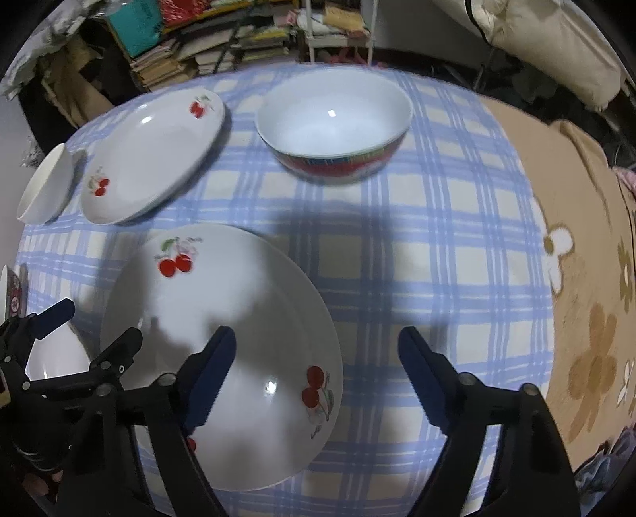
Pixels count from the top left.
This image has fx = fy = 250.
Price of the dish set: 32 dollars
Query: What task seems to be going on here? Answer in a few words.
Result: Handling or arranging dishes
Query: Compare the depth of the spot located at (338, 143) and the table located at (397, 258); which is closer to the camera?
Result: table
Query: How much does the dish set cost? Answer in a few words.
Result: 32 dollars
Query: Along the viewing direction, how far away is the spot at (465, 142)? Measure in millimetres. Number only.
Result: 190
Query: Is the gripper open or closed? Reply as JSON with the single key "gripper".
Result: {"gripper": "open"}
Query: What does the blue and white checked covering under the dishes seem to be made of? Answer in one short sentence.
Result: It seems to be made of fabric.
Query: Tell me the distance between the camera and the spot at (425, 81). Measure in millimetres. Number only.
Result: 232
